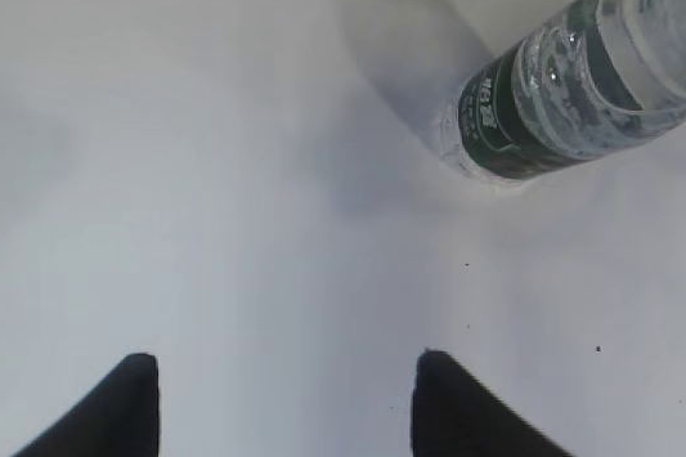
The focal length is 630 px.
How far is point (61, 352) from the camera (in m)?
0.31
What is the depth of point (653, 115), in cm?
21.8
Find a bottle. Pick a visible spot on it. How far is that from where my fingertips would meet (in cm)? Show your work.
Where the fingertips would meet: pixel (286, 398), depth ~ 12.0 cm
Bottle: pixel (592, 85), depth ~ 22.1 cm
Forward = object depth - fingertip depth = 22.1 - 12.0 = 10.1 cm
Right of the fingertips ~ 10.8 cm
Down from the fingertips ~ -8.2 cm
Straight-line distance = sqrt(forward**2 + right**2 + down**2) = sqrt(10.1**2 + 10.8**2 + (-8.2)**2) = 16.9 cm
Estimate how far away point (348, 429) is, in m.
0.32
